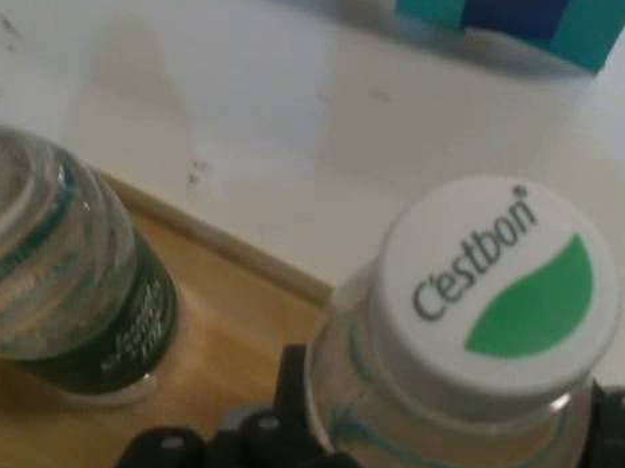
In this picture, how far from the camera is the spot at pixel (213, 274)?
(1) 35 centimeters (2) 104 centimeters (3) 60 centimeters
1
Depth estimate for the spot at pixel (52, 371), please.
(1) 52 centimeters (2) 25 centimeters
2
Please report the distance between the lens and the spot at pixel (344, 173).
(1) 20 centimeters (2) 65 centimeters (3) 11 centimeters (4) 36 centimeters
4
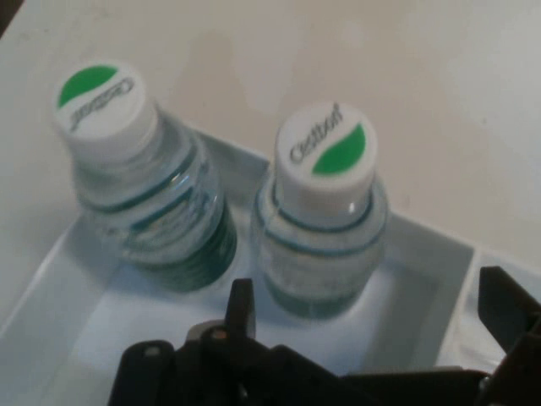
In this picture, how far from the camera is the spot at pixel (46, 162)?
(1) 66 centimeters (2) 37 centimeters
2
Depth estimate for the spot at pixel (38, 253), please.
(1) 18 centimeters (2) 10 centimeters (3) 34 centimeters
3
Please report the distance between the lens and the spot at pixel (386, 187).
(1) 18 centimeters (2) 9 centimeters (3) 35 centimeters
3
